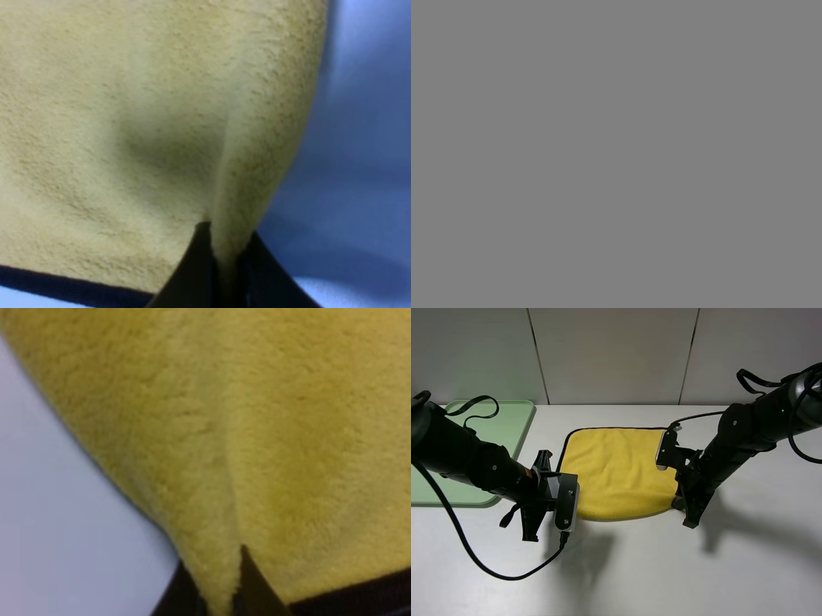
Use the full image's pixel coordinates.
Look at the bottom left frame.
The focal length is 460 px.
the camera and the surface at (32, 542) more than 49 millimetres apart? Yes
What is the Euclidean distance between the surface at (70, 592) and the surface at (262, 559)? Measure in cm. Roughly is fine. They're about 4 centimetres apart.
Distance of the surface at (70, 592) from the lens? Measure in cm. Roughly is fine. The depth is 10 centimetres.
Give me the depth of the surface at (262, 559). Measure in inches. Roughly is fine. Estimated at 4 inches.
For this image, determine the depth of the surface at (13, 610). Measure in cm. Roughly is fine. Around 10 centimetres.
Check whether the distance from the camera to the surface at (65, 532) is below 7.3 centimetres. No
